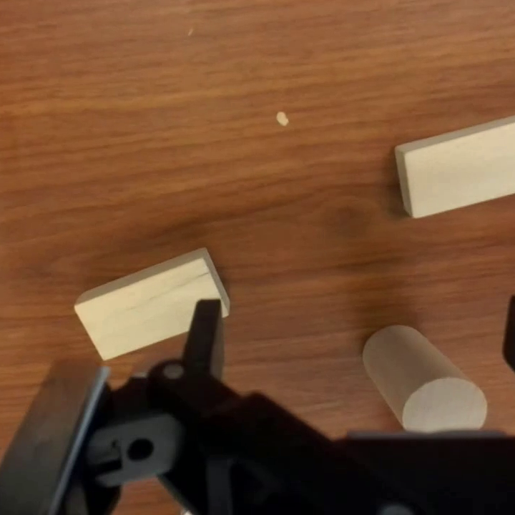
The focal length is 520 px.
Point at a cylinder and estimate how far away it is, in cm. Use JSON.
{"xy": [435, 401], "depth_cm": 19.5}
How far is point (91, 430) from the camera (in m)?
0.098
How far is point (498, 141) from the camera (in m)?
0.206
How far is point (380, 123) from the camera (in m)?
0.218
